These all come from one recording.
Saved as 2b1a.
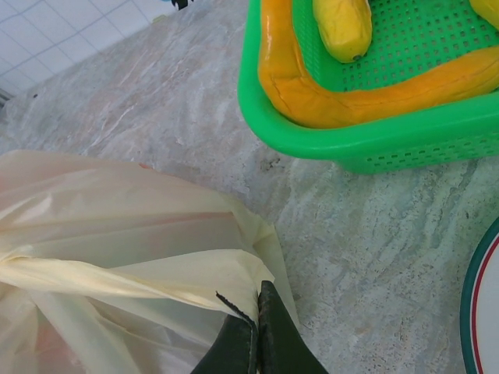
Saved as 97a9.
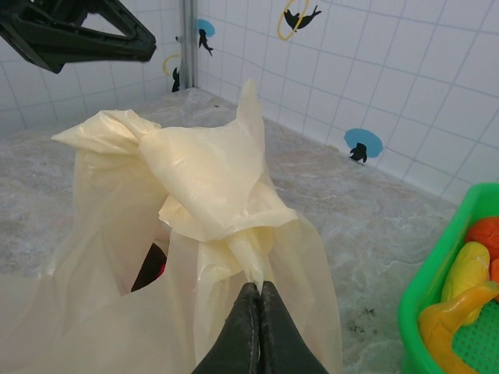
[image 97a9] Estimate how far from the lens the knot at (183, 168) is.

About 112 millimeters

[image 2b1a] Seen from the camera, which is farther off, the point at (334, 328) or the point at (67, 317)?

The point at (334, 328)

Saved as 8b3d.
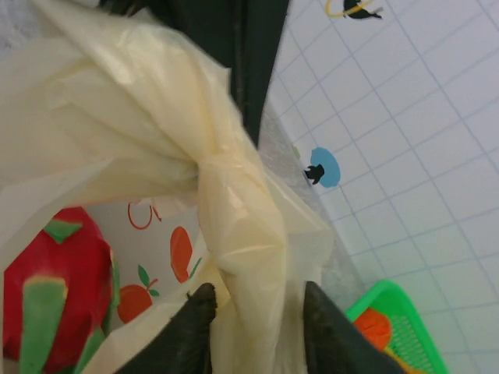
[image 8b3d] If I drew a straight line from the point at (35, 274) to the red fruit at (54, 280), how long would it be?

About 12 millimeters

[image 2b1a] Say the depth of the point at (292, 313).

About 209 millimeters

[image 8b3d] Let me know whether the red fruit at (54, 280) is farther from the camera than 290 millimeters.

No

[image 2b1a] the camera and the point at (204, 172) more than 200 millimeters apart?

Yes

